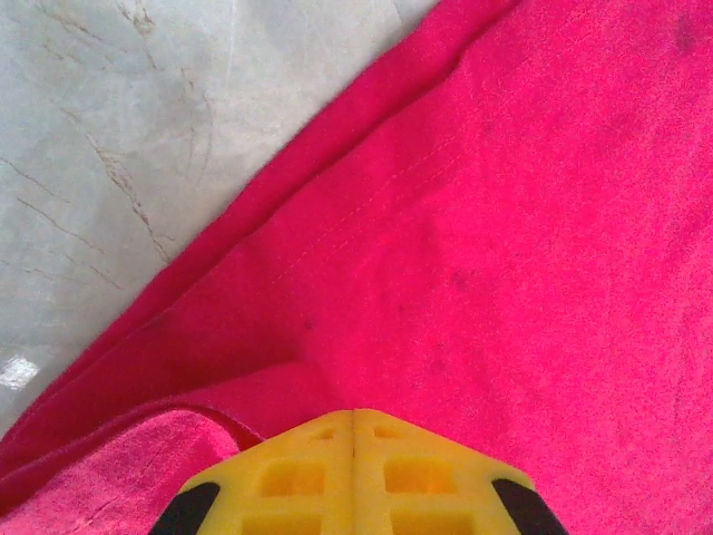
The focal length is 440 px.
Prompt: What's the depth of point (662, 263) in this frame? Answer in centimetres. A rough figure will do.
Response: It's roughly 19 cm from the lens.

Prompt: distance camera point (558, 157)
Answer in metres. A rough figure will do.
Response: It's 0.14 m away.

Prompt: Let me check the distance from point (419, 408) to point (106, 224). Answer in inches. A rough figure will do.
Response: I get 5 in.

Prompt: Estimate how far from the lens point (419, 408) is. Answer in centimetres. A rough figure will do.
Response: I'd estimate 16 cm.

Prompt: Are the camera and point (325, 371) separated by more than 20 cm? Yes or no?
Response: no

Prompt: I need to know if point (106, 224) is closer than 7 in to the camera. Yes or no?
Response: yes

